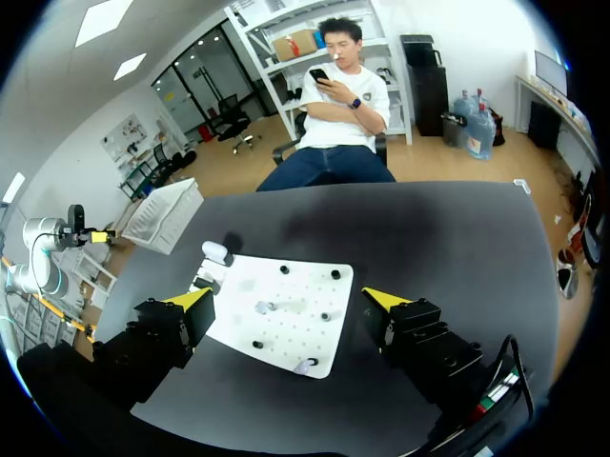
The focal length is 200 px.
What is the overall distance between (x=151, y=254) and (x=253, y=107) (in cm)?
393.0

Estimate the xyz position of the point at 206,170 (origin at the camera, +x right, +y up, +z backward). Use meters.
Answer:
(-1.425, 0.834, -3.011)

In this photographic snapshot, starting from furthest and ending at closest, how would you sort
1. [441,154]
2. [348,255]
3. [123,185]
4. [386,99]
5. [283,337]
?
[123,185]
[441,154]
[386,99]
[348,255]
[283,337]

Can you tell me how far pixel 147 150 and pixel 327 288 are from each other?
4.908 meters

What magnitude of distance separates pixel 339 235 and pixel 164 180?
3.500m

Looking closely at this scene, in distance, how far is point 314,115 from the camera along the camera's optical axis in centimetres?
94.4

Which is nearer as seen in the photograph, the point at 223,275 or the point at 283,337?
the point at 283,337

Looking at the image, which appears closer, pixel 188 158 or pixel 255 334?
pixel 255 334

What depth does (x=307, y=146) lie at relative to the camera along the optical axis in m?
1.006

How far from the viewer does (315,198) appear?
40.0cm

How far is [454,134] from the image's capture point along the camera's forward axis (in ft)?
4.018

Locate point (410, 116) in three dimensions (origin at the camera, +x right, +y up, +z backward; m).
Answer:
(1.266, 1.147, -1.709)

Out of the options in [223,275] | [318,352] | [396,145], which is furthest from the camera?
[396,145]

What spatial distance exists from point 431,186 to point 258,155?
8.124 ft

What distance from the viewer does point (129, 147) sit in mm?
3017

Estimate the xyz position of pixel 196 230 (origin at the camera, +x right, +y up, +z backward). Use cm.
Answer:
(-25.8, -2.4, -49.6)

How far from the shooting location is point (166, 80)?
3.057 m

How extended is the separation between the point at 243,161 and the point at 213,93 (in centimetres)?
225.9

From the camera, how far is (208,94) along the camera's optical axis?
342.5 cm

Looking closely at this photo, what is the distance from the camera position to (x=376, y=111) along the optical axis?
0.813 meters

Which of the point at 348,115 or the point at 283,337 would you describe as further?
the point at 348,115

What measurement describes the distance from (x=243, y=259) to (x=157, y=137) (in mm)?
4947

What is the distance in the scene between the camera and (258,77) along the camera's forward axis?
3.008 metres
